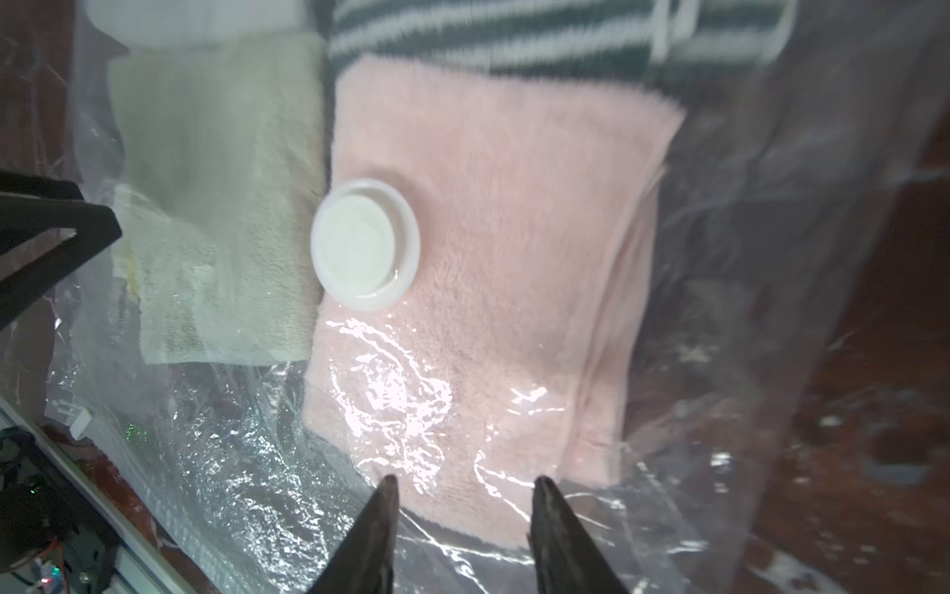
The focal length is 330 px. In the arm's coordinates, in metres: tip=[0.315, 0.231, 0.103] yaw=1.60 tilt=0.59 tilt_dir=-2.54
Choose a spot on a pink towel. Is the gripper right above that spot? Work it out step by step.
Pink towel: pixel (466, 388)
Going straight down, the gripper lands at: (510, 425)
Offset right in the image ~ -0.019 m
Offset up in the image ~ 0.016 m
Image right, in the arm's axes = (cos(yaw), sin(yaw)) = (cos(1.60), sin(1.60)) = (-0.029, 1.000)
Image up, in the arm's axes = (-sin(yaw), cos(yaw)) = (-1.000, -0.029)
Move = offset right * image right + offset up * image up = -0.019 * (-0.029, 1.000) + 0.016 * (-1.000, -0.029) = (-0.015, -0.019) m
Goal = tip + move = (0.315, 0.231) + (-0.015, -0.019) = (0.300, 0.212) m
Length of the move = sqrt((-0.015)**2 + (-0.019)**2) = 0.024 m
Lined up (within 0.02 m)? 0.024 >= 0.02, so no
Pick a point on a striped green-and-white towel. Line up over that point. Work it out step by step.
Striped green-and-white towel: pixel (516, 48)
Going straight down, the gripper lands at: (510, 425)
Offset right in the image ~ 0.002 m
Offset up in the image ~ 0.159 m
Image right, in the arm's axes = (cos(yaw), sin(yaw)) = (cos(1.60), sin(1.60)) = (-0.029, 1.000)
Image up, in the arm's axes = (-sin(yaw), cos(yaw)) = (-1.000, -0.029)
Move = offset right * image right + offset up * image up = 0.002 * (-0.029, 1.000) + 0.159 * (-1.000, -0.029) = (-0.159, -0.003) m
Goal = tip + move = (0.315, 0.231) + (-0.159, -0.003) = (0.156, 0.228) m
Length of the move = sqrt((-0.159)**2 + (-0.003)**2) = 0.159 m
Lined up to begin with (within 0.02 m)? 0.159 >= 0.02, so no
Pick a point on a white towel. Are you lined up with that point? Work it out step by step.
White towel: pixel (219, 114)
Going straight down, the gripper lands at: (510, 425)
Offset right in the image ~ -0.161 m
Offset up in the image ~ 0.149 m
Image right, in the arm's axes = (cos(yaw), sin(yaw)) = (cos(1.60), sin(1.60)) = (-0.029, 1.000)
Image up, in the arm's axes = (-sin(yaw), cos(yaw)) = (-1.000, -0.029)
Move = offset right * image right + offset up * image up = -0.161 * (-0.029, 1.000) + 0.149 * (-1.000, -0.029) = (-0.144, -0.165) m
Goal = tip + move = (0.315, 0.231) + (-0.144, -0.165) = (0.171, 0.066) m
Length of the move = sqrt((-0.144)**2 + (-0.165)**2) = 0.219 m
Lined up (within 0.02 m)? 0.219 >= 0.02, so no
